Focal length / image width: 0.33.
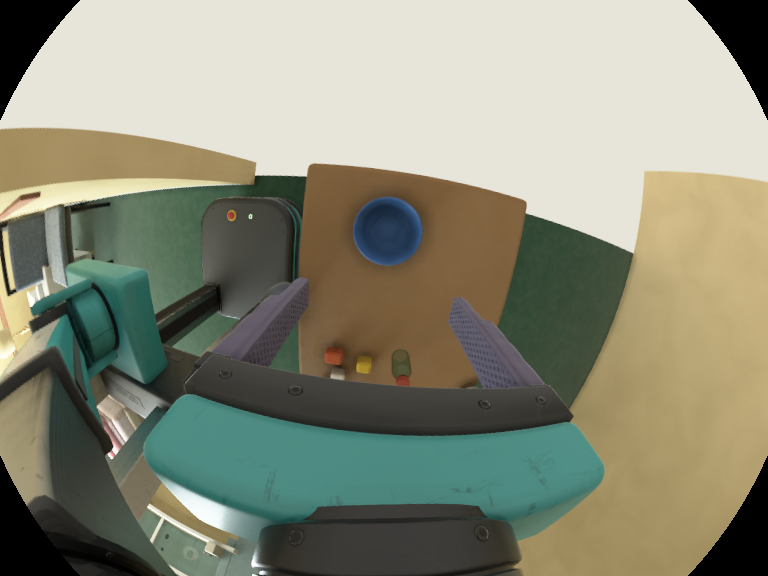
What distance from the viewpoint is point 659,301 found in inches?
36.91

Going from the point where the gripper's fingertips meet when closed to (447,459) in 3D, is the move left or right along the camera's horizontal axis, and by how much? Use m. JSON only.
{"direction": "right", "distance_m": 0.018}

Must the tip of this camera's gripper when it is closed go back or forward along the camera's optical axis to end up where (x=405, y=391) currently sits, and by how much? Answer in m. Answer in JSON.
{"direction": "back", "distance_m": 0.134}

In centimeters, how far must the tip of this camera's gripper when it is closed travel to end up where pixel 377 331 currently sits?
27.3

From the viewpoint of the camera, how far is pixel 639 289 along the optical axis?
1.131 m

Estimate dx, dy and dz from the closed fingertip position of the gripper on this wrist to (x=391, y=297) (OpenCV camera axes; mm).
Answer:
(16, 6, 242)

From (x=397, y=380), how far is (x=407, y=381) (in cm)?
1.7

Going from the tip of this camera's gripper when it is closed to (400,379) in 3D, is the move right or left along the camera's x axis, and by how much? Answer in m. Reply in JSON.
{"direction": "right", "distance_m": 0.030}

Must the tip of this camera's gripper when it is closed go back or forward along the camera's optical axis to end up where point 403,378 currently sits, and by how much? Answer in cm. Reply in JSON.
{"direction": "forward", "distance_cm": 19.5}

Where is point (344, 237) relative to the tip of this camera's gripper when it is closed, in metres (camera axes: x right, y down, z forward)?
(-0.064, -0.096, 0.208)

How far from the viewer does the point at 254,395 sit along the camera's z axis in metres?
0.061

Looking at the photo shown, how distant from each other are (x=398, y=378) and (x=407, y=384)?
0.018 meters

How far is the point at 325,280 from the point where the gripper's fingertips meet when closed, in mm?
255

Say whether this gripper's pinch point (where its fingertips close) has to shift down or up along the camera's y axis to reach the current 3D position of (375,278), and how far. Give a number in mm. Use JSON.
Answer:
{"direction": "up", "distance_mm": 28}

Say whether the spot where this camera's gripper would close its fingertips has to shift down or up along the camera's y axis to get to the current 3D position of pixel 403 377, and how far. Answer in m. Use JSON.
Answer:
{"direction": "down", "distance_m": 0.139}

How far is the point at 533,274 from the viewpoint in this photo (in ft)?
4.134

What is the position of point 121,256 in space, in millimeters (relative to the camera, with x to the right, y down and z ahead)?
(-2080, -250, 1209)

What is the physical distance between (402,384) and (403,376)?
0.55 inches

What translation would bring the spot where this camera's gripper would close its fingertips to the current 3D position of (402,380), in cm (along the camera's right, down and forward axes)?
(3.3, 14.3, 19.3)

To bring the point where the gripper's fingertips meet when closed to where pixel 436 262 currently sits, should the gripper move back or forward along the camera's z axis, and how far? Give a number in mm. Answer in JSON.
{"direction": "forward", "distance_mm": 222}
